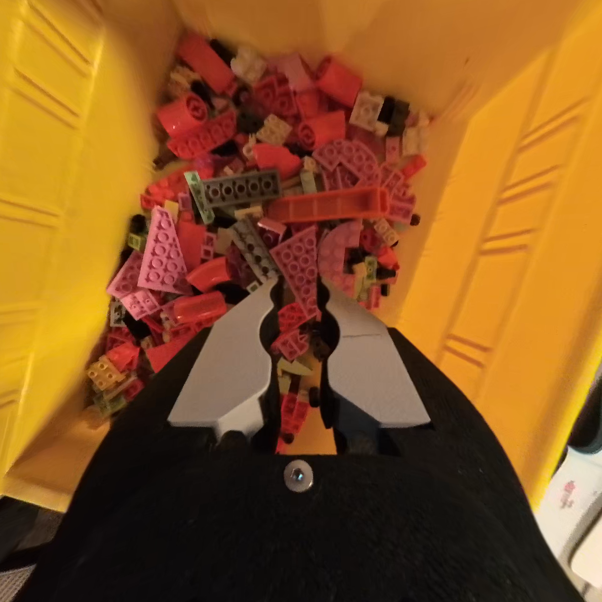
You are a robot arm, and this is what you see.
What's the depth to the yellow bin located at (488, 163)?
5.4 inches.
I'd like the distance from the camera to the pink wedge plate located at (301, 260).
6.4 inches.
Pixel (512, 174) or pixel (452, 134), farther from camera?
Pixel (452, 134).
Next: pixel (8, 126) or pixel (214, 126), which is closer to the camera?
Pixel (8, 126).
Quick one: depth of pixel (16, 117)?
3.7 inches.
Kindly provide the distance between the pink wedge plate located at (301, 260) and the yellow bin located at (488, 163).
4.5 inches.
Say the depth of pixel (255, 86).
6.4 inches.
